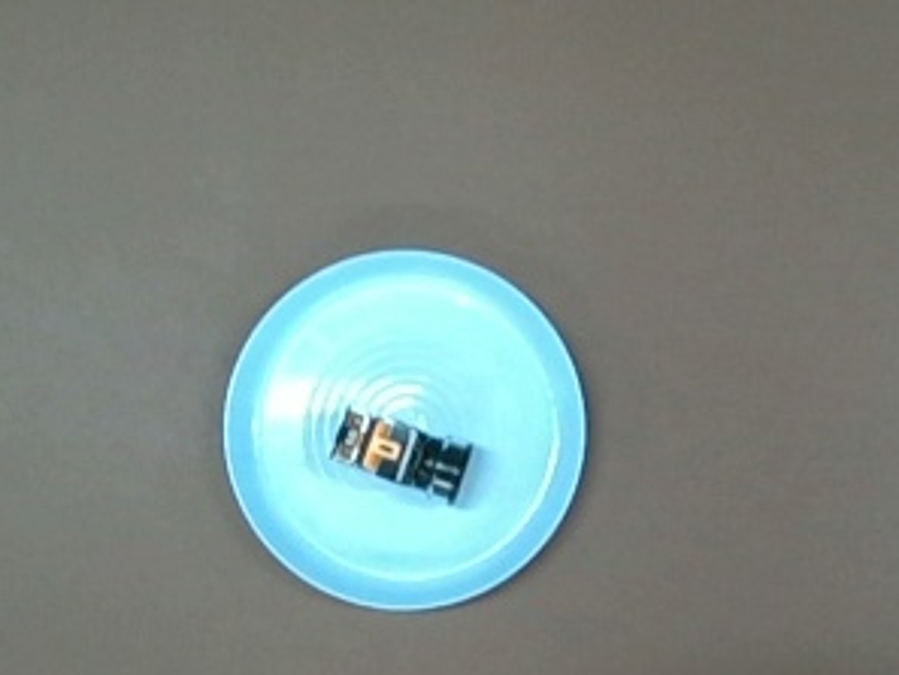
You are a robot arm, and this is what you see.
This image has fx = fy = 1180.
(1) Would a ruler show the light blue plate at (419, 340) as wider than 4 inches? True or false?
Solution: true
